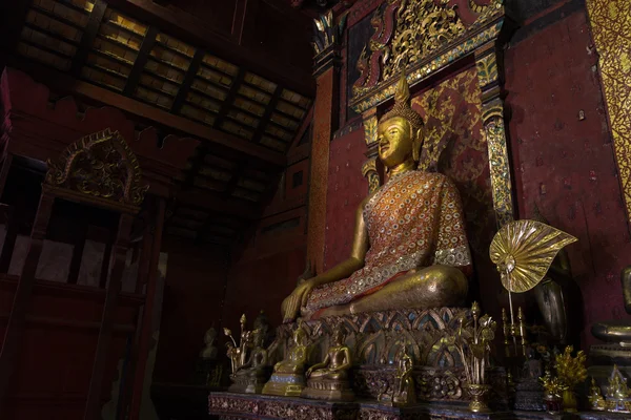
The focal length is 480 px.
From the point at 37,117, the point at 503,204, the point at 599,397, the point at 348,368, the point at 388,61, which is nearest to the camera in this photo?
the point at 599,397

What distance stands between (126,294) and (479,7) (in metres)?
3.57

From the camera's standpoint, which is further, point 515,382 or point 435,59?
point 435,59

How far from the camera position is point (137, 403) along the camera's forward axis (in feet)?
12.0

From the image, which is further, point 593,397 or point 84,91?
point 84,91

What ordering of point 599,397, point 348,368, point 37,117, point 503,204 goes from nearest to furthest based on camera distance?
point 599,397, point 348,368, point 503,204, point 37,117

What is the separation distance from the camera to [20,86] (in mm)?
3570

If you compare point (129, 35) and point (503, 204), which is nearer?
point (503, 204)

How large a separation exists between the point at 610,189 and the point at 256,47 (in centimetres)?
396

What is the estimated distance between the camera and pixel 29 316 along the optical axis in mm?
3377

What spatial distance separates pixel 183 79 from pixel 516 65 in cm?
346

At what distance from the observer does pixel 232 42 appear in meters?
5.09

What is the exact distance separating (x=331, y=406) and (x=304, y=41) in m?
4.84

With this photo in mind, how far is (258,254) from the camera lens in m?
5.89

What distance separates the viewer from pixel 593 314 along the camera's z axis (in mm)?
2543

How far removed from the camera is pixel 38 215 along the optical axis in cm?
351

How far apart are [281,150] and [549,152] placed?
3.65 meters

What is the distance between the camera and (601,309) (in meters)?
2.53

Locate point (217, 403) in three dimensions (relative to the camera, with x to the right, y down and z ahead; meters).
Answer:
(-0.55, 1.08, 2.65)

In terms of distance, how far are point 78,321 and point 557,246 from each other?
3.29 metres

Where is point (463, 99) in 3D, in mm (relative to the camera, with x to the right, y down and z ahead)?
(1141, -857, 3672)

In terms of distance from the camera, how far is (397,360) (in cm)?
220

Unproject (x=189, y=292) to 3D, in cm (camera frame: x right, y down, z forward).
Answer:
(-152, 100, 576)
